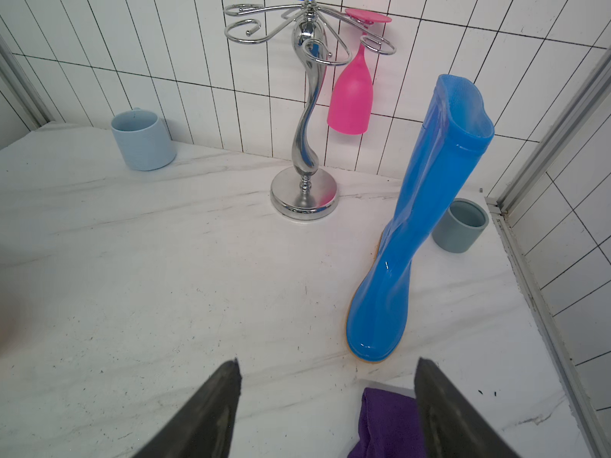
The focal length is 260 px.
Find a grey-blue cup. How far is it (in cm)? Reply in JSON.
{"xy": [460, 225], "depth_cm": 45.3}
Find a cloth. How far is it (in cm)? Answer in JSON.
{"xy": [388, 421], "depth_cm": 28.5}
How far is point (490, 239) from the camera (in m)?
0.536
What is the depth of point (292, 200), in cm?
52.8
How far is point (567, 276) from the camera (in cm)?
46.4
